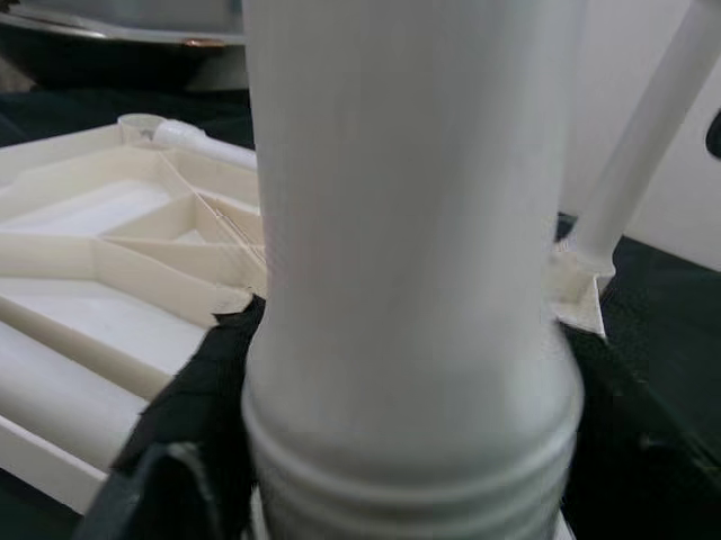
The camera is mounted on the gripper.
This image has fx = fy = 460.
I want the depth gap: how far behind the point at [359, 142] is the point at [588, 258]? Use a full sentence. Answer: Measured from the camera, the point at [588, 258] sits behind the point at [359, 142] by 0.330 meters.
How much distance lies between the point at [673, 51] and the point at [487, 259], point to point? Use a full sentence. Answer: The estimated distance from the point at [487, 259] to the point at [673, 51] is 0.371 meters.
how far away is the point at [359, 142] from the point at [256, 343]
Use a full sentence. Answer: The point at [256, 343] and the point at [359, 142] are 0.032 meters apart.
Estimate how far the point at [242, 413] lies from the point at [588, 258] in the physical scene. Use a full sentence. Answer: Taking depth into account, the point at [588, 258] and the point at [242, 413] are 0.379 meters apart.
What distance is the point at [256, 343] from the camera at? Use a full sentence. Answer: From the lens, the point at [256, 343] is about 0.066 meters away.
Range to the point at [242, 413]? Use a full sentence. Answer: The camera's distance to the point at [242, 413] comes out to 0.064 meters.
what depth is the point at [487, 259] at
Use a full sentence. Answer: From the viewpoint of this photo, the point at [487, 259] is 0.057 meters away.
